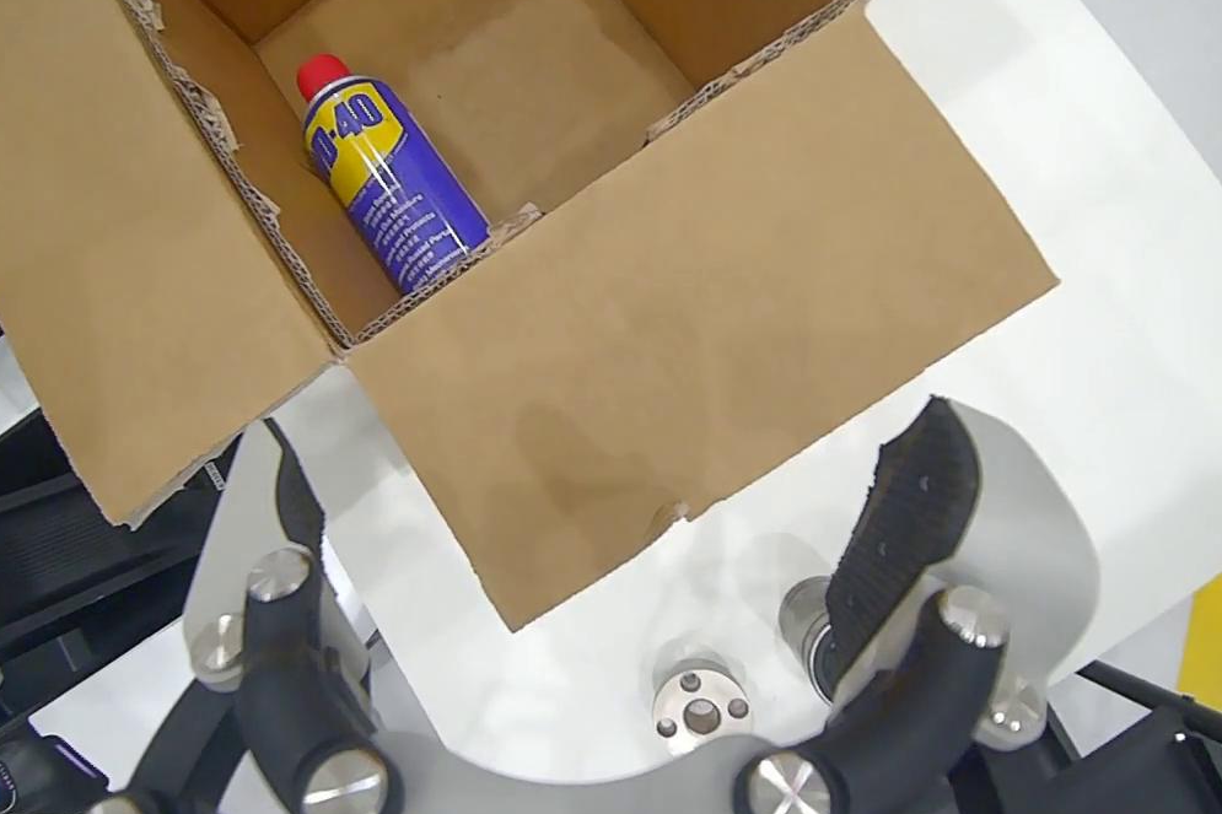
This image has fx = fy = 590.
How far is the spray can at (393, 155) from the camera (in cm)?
33.3
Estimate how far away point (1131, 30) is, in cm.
67.1
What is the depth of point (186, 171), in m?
0.23
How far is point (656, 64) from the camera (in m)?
0.37
